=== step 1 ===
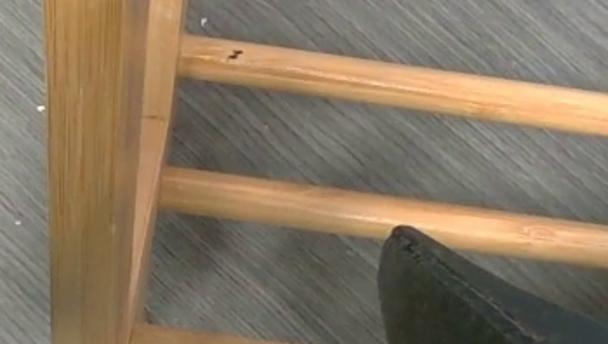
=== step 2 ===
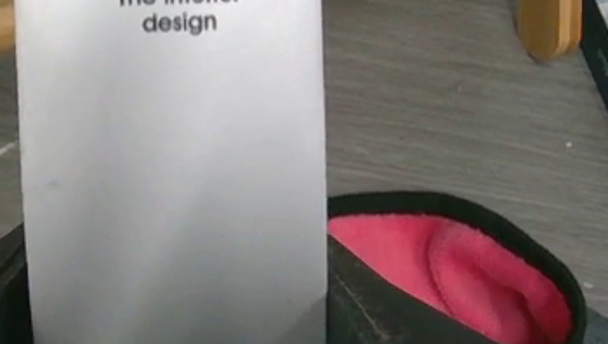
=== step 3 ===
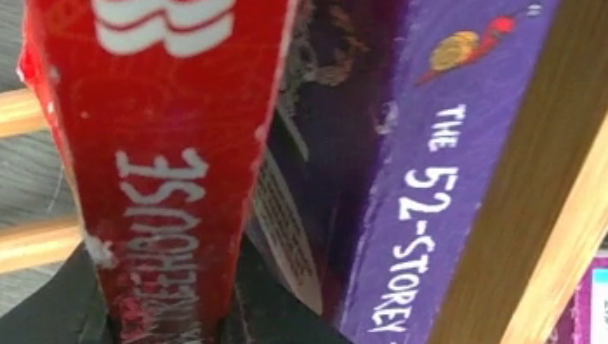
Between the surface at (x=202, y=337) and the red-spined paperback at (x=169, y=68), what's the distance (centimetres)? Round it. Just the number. 6
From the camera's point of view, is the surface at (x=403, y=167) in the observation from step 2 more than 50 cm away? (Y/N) N
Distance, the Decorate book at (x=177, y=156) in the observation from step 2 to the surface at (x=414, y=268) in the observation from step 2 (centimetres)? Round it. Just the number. 23
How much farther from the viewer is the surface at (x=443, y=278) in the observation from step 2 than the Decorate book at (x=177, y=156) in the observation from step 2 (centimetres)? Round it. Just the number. 21
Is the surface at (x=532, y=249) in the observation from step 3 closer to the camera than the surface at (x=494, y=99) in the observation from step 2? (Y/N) Y
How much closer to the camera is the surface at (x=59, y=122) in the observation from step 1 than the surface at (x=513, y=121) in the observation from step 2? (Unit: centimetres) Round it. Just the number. 26
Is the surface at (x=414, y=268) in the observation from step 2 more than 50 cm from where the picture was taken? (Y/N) N
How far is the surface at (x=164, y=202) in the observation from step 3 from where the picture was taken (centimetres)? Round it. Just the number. 8
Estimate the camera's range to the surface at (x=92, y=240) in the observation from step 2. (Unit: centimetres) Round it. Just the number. 10
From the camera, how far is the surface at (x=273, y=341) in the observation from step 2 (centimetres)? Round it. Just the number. 11
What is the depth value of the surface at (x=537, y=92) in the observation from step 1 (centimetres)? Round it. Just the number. 27
